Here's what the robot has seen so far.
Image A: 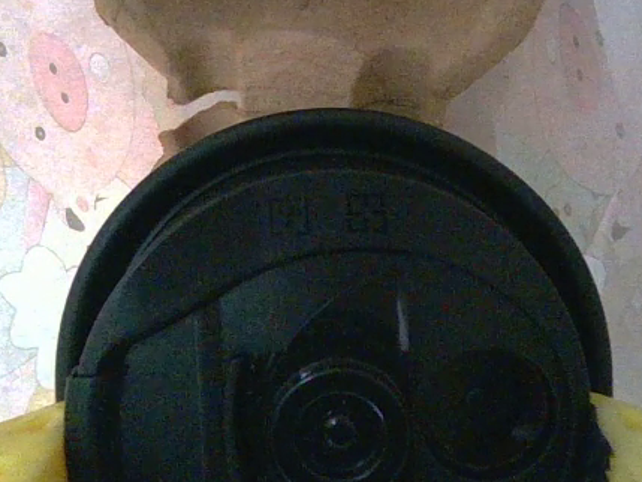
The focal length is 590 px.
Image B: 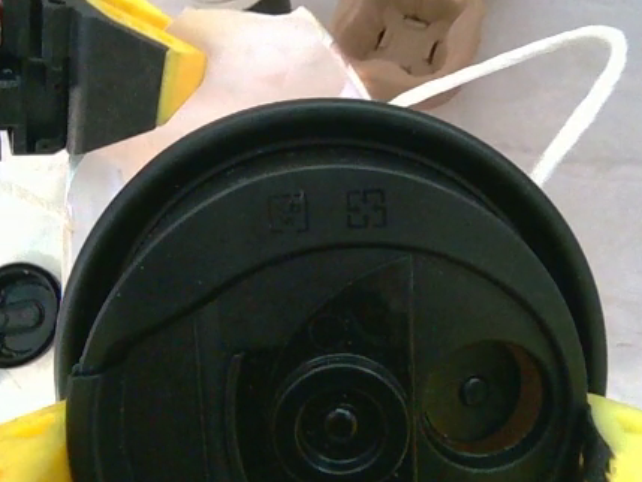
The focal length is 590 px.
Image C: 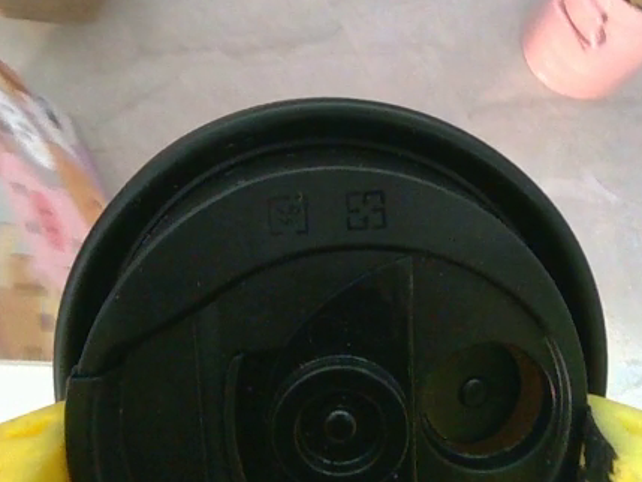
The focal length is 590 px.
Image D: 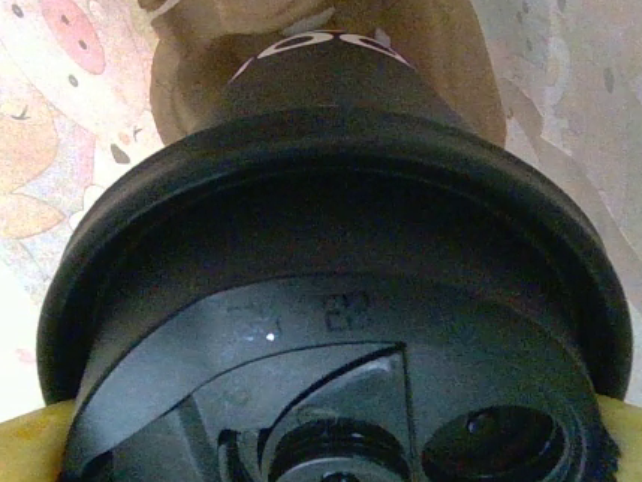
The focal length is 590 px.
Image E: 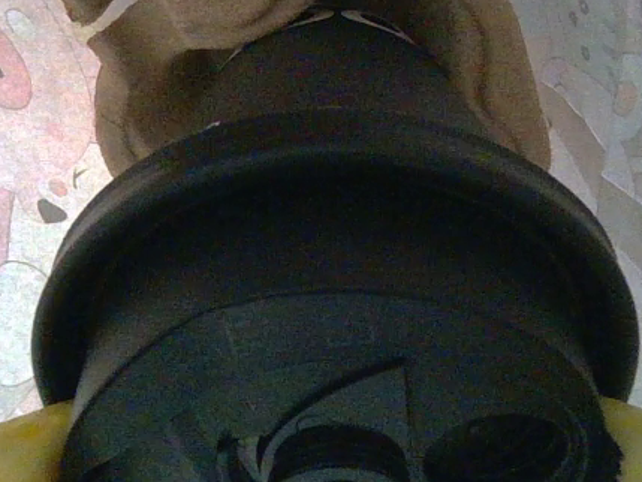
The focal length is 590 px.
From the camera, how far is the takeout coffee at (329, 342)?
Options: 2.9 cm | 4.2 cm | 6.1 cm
6.1 cm
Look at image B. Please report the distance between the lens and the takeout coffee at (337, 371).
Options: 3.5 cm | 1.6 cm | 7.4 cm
7.4 cm
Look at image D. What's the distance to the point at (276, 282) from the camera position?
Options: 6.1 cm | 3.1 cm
6.1 cm
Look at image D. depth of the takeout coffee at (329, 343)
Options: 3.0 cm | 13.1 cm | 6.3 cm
6.3 cm
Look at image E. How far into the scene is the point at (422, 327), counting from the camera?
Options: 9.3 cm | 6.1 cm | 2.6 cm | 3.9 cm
6.1 cm
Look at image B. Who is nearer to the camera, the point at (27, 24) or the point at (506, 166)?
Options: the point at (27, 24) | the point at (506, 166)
the point at (506, 166)
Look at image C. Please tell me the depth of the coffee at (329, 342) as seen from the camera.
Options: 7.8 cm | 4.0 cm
7.8 cm
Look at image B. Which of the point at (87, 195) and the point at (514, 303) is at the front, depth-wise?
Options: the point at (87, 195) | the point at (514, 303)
the point at (514, 303)
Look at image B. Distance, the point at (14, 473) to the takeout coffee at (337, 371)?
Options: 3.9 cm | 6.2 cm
3.9 cm
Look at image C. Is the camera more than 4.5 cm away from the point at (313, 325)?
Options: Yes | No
Yes
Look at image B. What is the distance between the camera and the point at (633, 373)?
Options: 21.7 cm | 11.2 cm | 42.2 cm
42.2 cm
